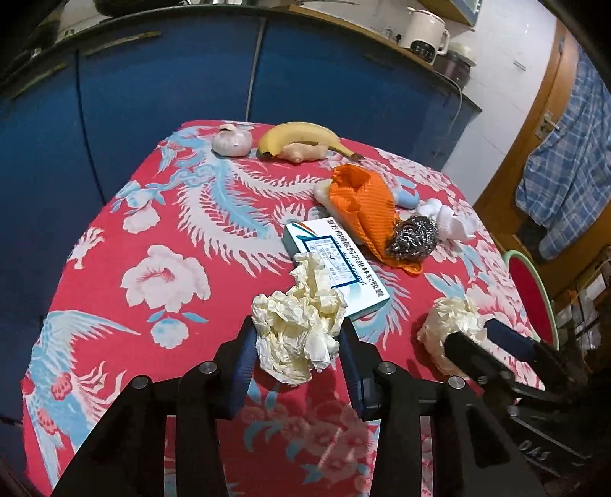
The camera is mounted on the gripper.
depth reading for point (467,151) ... 39.7 in.
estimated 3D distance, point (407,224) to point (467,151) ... 52.7 in.
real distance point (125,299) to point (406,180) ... 16.1 in.
